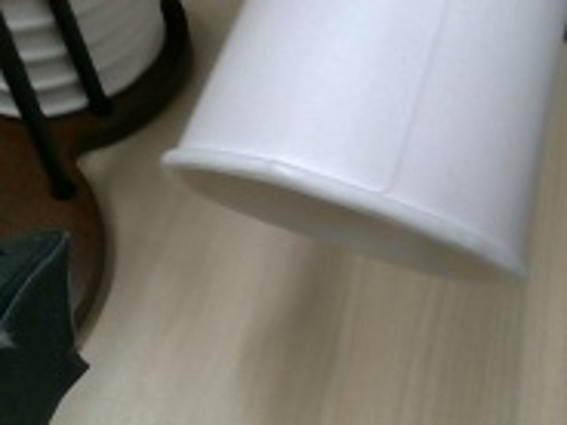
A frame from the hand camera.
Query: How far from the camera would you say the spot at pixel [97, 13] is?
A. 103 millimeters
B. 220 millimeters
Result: B
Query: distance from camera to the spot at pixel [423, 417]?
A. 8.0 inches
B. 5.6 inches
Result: A
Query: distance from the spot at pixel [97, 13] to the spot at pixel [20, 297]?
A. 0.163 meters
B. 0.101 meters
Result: A
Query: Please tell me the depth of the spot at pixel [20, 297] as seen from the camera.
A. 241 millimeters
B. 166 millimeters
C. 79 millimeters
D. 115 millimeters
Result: C
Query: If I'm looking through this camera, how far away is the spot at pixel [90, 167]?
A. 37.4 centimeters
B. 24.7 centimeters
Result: B
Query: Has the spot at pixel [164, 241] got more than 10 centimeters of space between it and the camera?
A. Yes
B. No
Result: A
